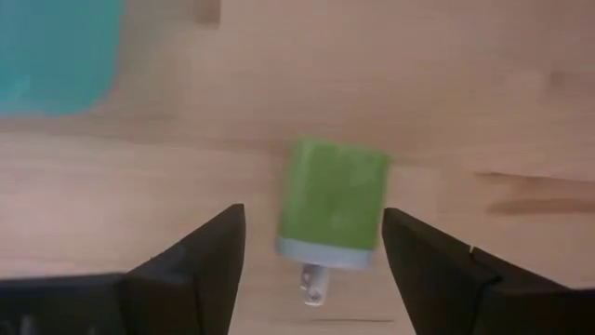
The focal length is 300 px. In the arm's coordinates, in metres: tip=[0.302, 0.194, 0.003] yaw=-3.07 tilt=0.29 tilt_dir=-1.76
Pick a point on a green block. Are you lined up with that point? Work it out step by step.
Green block: at (332, 197)
Going straight down, the gripper lands at: (325, 219)
Error right in the picture ≈ 0.002 m
Error up in the picture ≈ 0.009 m
Picture right, in the arm's axes = (cos(yaw), sin(yaw)) = (cos(-3.07), sin(-3.07)) = (-0.997, -0.072)
Picture up, in the arm's axes = (-sin(yaw), cos(yaw)) = (0.072, -0.997)
Move = error right × picture right + error up × picture up = 0.002 × (-0.997, -0.072) + 0.009 × (0.072, -0.997) = (-0.001, -0.009) m
Target = tip + move = (0.302, 0.194) + (-0.001, -0.009) = (0.301, 0.185) m
Length of the move = √((-0.001)² + (-0.009)²) = 0.009 m
Lined up (within 0.02 m)? 0.009 < 0.02, so yes
